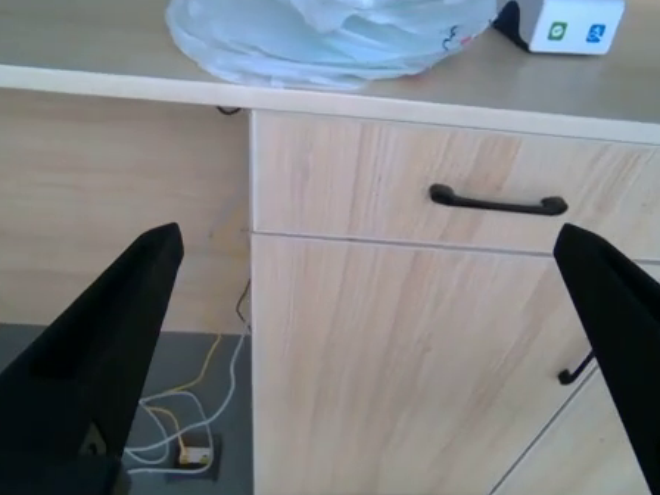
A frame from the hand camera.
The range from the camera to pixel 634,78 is 448mm.
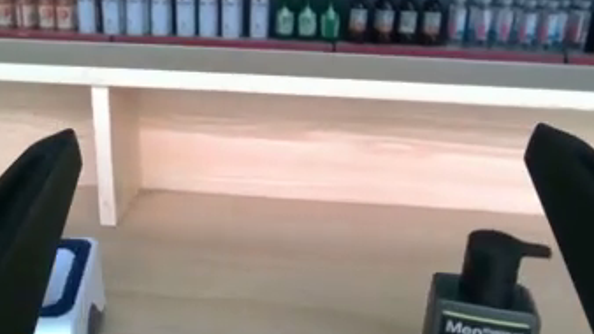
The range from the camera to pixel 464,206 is 618mm.
